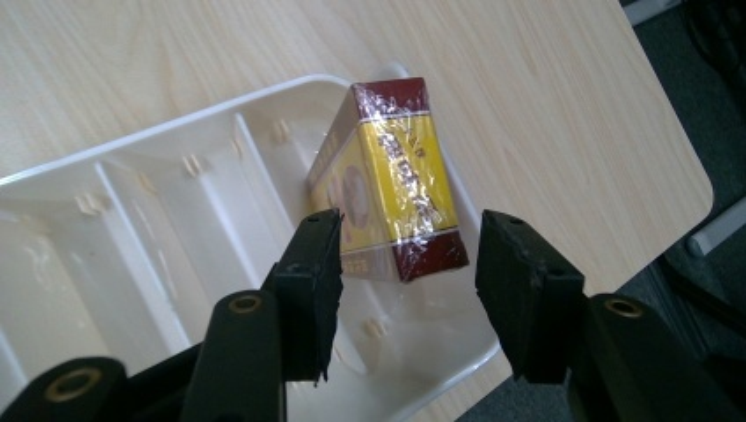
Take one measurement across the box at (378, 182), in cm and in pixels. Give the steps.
True size: about 5.8 cm
Endpoints: (354, 85), (403, 280)
Apparent size = sqrt((403 - 354)^2 + (280 - 85)^2) = 201 px
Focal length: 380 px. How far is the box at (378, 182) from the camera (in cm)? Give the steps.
Depth = focal length * true size / apparent size = 380 * 5.8 / 201 = 11.0 cm
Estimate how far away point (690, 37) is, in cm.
121.4
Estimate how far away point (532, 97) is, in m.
0.280
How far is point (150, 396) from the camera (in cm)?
6.1
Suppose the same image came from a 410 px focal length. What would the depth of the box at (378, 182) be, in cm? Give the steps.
Depth = focal length * true size / apparent size = 410 * 5.8 / 201 = 11.8 cm
